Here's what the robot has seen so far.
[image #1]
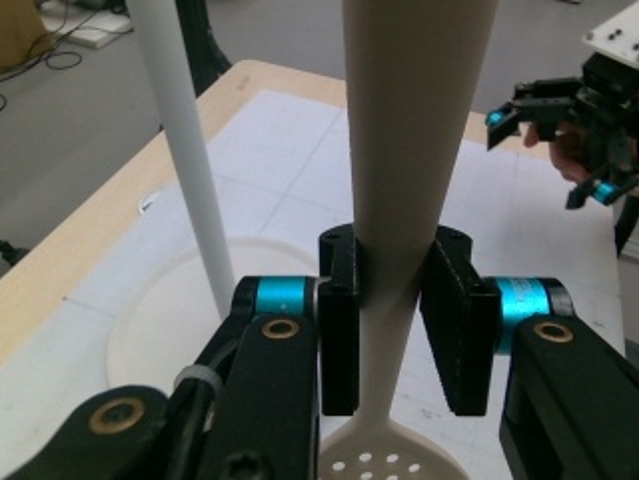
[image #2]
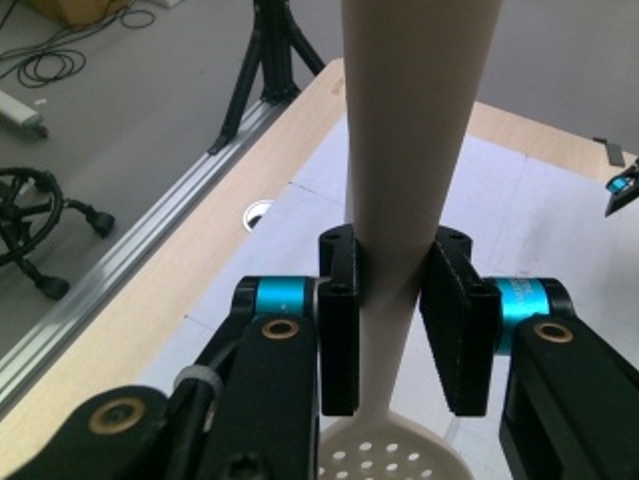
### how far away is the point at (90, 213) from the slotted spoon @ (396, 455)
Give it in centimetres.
approx. 129.2cm

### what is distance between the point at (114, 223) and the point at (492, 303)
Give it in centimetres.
approx. 140.7cm

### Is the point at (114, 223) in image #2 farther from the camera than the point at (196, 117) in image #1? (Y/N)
Y

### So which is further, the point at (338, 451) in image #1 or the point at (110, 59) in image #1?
the point at (110, 59) in image #1

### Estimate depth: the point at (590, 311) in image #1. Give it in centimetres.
approx. 40.8cm

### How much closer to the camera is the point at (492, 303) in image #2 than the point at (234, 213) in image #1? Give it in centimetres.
41.8cm

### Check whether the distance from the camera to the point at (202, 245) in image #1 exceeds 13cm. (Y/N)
Y

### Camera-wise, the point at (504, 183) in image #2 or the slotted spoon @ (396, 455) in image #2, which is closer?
the slotted spoon @ (396, 455) in image #2

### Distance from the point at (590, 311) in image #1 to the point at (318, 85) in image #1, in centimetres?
approx. 51.0cm

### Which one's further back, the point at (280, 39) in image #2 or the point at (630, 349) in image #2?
the point at (280, 39) in image #2

